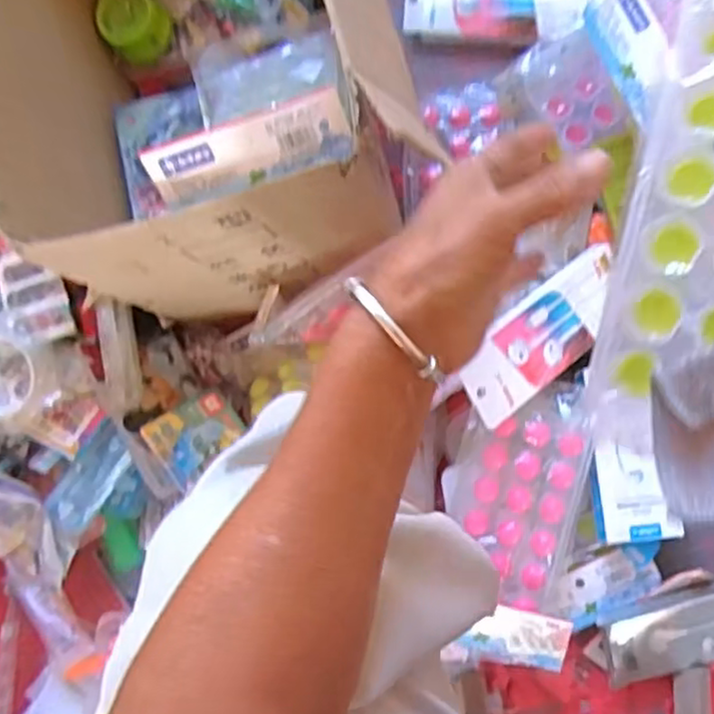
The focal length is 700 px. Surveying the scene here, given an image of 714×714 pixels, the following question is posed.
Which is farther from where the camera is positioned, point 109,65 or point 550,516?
point 109,65

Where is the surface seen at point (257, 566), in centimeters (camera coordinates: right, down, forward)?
(-3.4, 7.6, 26.2)

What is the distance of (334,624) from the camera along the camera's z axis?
26.7 centimetres

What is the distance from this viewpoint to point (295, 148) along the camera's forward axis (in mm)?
525

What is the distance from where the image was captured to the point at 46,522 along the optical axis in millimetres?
770

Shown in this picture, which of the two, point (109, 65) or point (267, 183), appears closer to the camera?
point (267, 183)

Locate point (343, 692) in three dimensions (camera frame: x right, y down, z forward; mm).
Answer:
(-3, 130, 275)

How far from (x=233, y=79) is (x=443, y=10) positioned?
24.3 cm

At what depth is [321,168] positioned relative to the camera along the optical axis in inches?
20.37

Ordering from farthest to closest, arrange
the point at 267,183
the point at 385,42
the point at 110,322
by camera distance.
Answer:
the point at 110,322 → the point at 385,42 → the point at 267,183

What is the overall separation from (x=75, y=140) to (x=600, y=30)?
471 millimetres

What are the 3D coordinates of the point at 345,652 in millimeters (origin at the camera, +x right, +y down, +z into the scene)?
(-2, 113, 271)

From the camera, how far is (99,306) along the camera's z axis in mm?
724

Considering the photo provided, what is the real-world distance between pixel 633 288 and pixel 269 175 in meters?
0.300

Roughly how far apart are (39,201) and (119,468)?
29.7 centimetres

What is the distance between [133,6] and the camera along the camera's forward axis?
77.6 cm

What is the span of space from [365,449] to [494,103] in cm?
57.9

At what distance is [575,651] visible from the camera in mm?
688

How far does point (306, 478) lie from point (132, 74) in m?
0.699

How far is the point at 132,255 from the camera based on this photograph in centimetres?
60.2

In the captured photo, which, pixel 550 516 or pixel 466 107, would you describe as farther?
pixel 466 107

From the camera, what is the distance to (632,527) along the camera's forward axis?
2.102ft

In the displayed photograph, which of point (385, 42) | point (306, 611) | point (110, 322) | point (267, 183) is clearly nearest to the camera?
point (306, 611)
